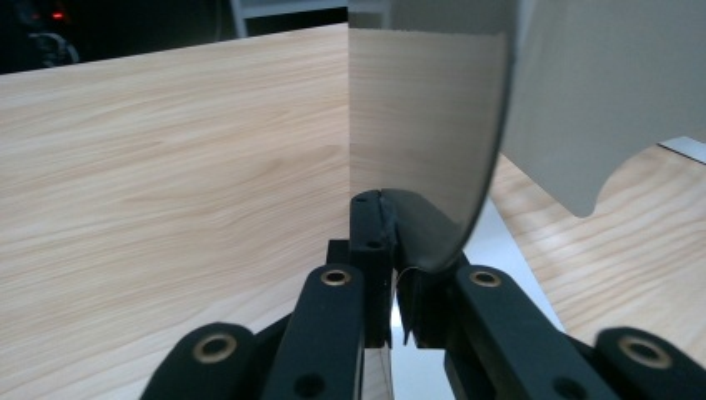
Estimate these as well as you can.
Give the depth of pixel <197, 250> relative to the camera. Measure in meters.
0.195 meters.

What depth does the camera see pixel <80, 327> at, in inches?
6.4 inches.

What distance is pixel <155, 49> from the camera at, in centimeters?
148.8 centimeters.

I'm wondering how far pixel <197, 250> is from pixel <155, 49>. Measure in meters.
1.625 meters.

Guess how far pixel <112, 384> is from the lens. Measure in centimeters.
14.6 centimeters.

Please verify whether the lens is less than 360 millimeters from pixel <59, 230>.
Yes.

